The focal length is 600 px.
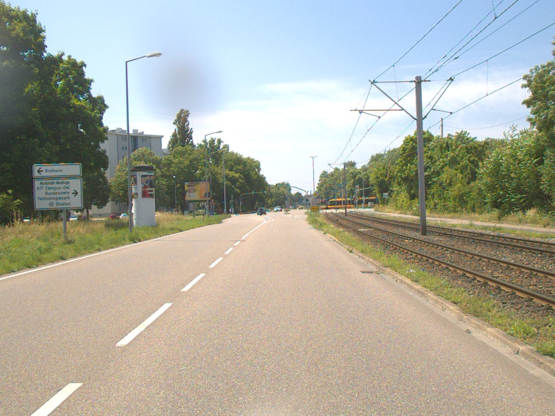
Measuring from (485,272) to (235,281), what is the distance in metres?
5.63

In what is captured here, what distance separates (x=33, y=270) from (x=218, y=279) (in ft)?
17.1

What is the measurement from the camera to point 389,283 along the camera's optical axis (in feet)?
41.2

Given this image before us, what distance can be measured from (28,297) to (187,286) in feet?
9.24

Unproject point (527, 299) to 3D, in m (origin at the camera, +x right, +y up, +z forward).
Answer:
(4.01, -1.40, 9.58)

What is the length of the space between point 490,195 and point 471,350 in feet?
154

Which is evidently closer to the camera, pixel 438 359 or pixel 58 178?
pixel 438 359

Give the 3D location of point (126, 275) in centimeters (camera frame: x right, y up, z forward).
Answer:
(-341, -146, 1374)

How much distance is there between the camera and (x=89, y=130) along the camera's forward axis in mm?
42620

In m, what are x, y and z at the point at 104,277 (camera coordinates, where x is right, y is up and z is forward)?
(-3.78, -1.45, 13.25)

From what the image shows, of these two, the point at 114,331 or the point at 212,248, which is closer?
the point at 114,331

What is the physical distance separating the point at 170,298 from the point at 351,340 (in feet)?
13.4

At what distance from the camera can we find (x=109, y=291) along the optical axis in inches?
435

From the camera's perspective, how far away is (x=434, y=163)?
227ft

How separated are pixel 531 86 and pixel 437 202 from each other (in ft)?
123

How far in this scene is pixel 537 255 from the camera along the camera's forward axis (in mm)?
16437

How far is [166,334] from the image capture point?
7.30 metres

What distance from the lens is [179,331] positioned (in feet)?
24.7

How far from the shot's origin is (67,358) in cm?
611

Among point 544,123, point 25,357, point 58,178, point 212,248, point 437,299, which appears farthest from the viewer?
point 544,123

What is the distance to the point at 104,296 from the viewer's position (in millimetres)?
10412

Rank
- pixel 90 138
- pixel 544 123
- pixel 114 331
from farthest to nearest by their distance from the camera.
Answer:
pixel 90 138 → pixel 544 123 → pixel 114 331
